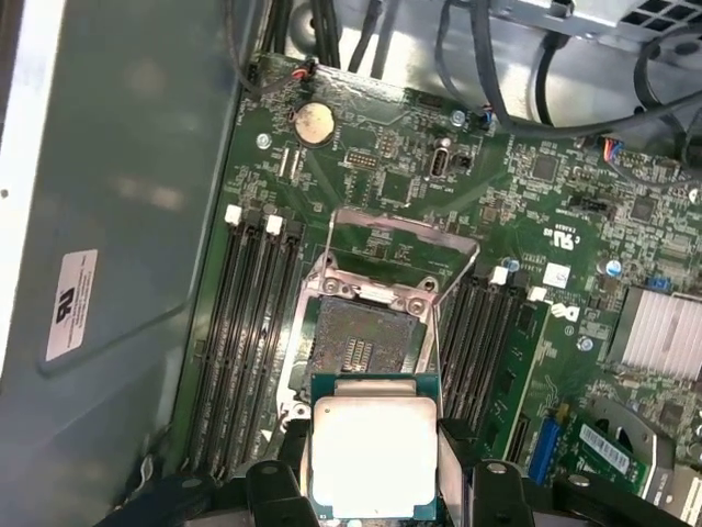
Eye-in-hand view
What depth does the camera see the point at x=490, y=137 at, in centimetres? 22.8 centimetres
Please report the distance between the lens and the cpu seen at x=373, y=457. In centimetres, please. 14.9 centimetres
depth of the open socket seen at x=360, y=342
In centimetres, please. 23.4 centimetres
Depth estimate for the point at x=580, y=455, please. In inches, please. 8.4 inches
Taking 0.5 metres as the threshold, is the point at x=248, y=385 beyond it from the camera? no
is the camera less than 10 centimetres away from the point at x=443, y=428 no
